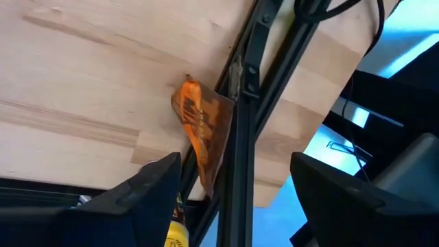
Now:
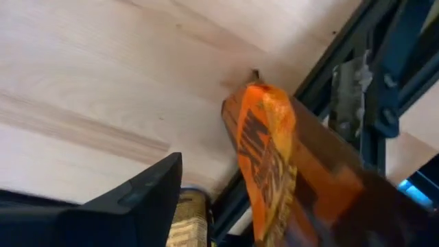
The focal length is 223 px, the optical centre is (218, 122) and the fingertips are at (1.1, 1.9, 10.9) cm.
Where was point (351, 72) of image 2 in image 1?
[236, 67]
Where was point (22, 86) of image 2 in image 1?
[38, 99]
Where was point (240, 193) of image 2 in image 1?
[192, 158]
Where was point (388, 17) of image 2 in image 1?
[249, 37]
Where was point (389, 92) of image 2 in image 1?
[252, 76]
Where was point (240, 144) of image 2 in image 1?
[184, 118]
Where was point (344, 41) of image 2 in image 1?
[234, 52]
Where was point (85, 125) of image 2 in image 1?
[80, 123]
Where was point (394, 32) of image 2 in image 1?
[250, 44]
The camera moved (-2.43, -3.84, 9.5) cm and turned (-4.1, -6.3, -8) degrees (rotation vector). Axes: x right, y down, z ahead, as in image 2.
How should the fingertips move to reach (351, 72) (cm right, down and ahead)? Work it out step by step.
In image 1: (236, 67)
Lens distortion: small
Corrected for the turn = (236, 67) rotated by (4.1, 6.3, 8) degrees = (271, 54)
Parallax in x = 271 - 351 = -80 px
Pixels from centre = 271 - 218 = 53 px
Depth = (focal length × move right - pixels from centre × move ahead) / parallax = (223 × (-2.43) - 53 × 9.5) / (-80) = (-541.89 - 503.5) / (-80) = -1045.39 / (-80) = 13.1 cm
Right of the camera = (x - centre x) × depth / focal length = (351 - 218) × 13.1 / 223 = 7.8 cm
Down from the camera = (y - centre y) × depth / focal length = (72 - 122) × 13.1 / 223 = -2.9 cm
From the fingertips = (right, down, depth) - fingertips = (7.8, -2.9, 13.1) - (1.1, 1.9, 10.9) = (6.7, -4.8, 2.2) cm
Between the fingers? no
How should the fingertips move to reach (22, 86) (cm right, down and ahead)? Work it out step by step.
In image 1: (38, 99)
Lens distortion: small
Corrected for the turn = (38, 99) rotated by (4.1, 6.3, 8) degrees = (79, 63)
Parallax in x = 79 - 22 = 57 px
Pixels from centre = 79 - 218 = -139 px
Depth = (focal length × move right - pixels from centre × move ahead) / parallax = (223 × (-2.43) - (-139) × 9.5) / 57 = (-541.89 - (-1320.5)) / 57 = 778.61 / 57 = 13.7 cm
Right of the camera = (x - centre x) × depth / focal length = (22 - 218) × 13.7 / 223 = -12.0 cm
Down from the camera = (y - centre y) × depth / focal length = (86 - 122) × 13.7 / 223 = -2.2 cm
From the fingertips = (right, down, depth) - fingertips = (-12.0, -2.2, 13.7) - (1.1, 1.9, 10.9) = (-13.1, -4.1, 2.8) cm
Between the fingers? no
